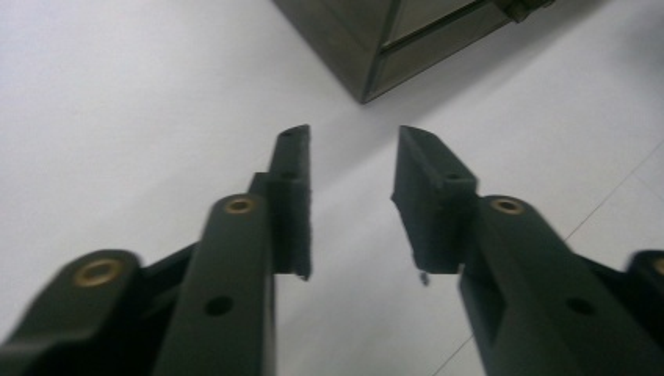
Question: What is the depth value of the surface at x=205, y=41?
Answer: It's about 17.8 centimetres away.

Question: Can you estimate how far the surface at x=328, y=108 is from the surface at x=205, y=41?
Answer: Estimated: 7.5 centimetres.

Question: What's the length of the vector from the surface at x=411, y=303 to the surface at x=132, y=274?
Answer: About 11.1 centimetres, straight-line.

Question: What's the depth to the surface at x=274, y=55?
Answer: Estimated at 18.0 centimetres.

Question: Along the optical axis, what's the offset from the surface at x=119, y=271 to the surface at x=328, y=108?
Answer: About 11.1 centimetres further away.

Question: So how far away from us is the surface at x=411, y=303 in this picture?
Answer: Depth: 14.2 centimetres.

Question: What's the depth of the surface at x=132, y=274 in this frame?
Answer: 6.0 centimetres.

